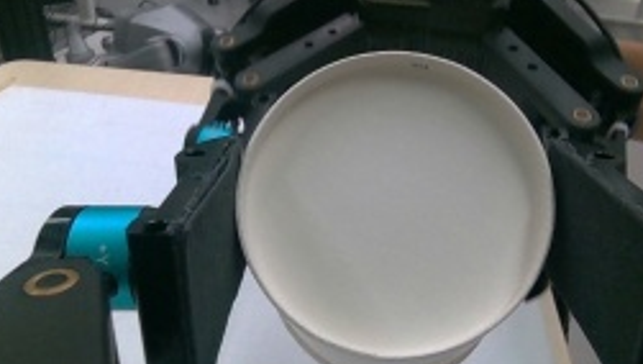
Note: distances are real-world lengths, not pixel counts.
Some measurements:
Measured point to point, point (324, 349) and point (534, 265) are 3.6 centimetres apart.
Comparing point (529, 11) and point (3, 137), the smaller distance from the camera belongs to point (529, 11).
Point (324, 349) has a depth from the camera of 9.0 centimetres.
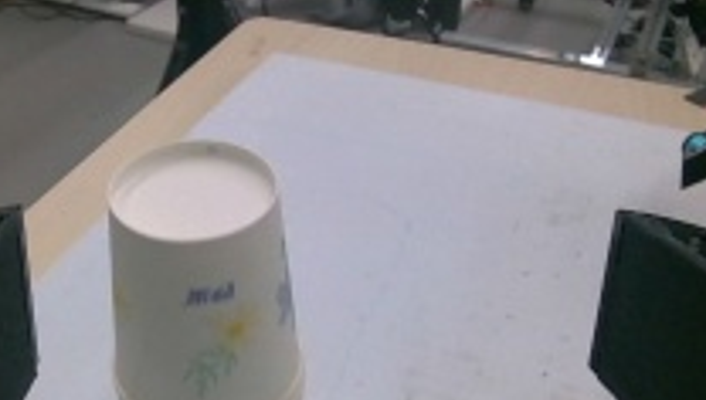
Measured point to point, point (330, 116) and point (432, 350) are 26.3 centimetres apart.
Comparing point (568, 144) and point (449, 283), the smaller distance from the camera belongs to point (449, 283).
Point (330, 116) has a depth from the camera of 62.5 centimetres.
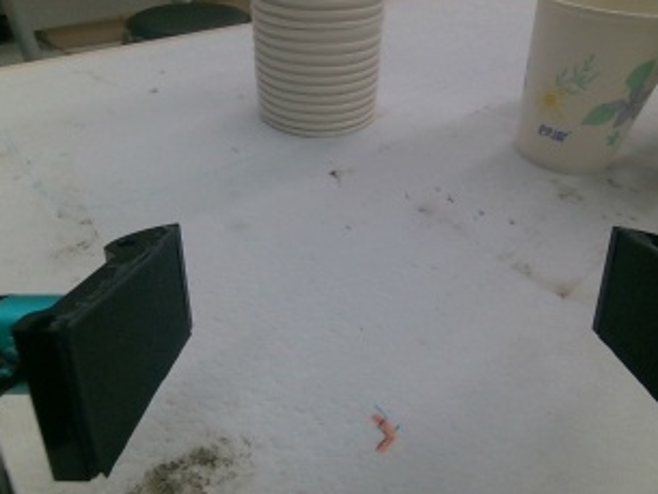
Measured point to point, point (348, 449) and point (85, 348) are 8.0 centimetres apart.
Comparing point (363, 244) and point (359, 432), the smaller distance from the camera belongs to point (359, 432).
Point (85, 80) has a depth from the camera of 32.0 centimetres.
